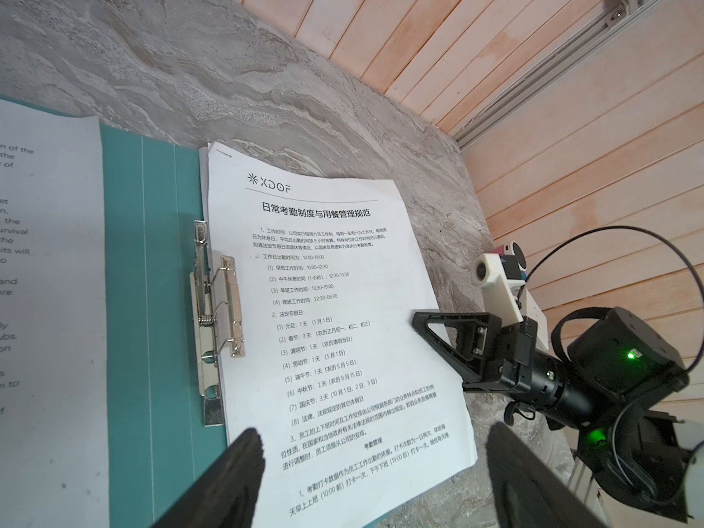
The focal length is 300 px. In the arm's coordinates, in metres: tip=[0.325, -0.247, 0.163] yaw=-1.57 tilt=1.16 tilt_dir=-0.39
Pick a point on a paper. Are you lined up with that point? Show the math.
Paper: pixel (32, 189)
Going straight down, the gripper lands at: (218, 455)
Offset right in the image ~ -0.137 m
Offset up in the image ~ 0.124 m
Image right, in the arm's axes = (cos(yaw), sin(yaw)) = (cos(-1.57), sin(-1.57)) = (0.001, -1.000)
Image up, in the arm's axes = (-sin(yaw), cos(yaw)) = (1.000, 0.001)
Move = offset right * image right + offset up * image up = -0.137 * (0.001, -1.000) + 0.124 * (1.000, 0.001) = (0.124, 0.137) m
Goal = tip + move = (0.325, -0.247) + (0.124, 0.137) = (0.449, -0.110) m
Distance to move = sqrt(0.124**2 + 0.137**2) = 0.185 m
Lined up (within 0.02 m)? 0.185 >= 0.02, so no
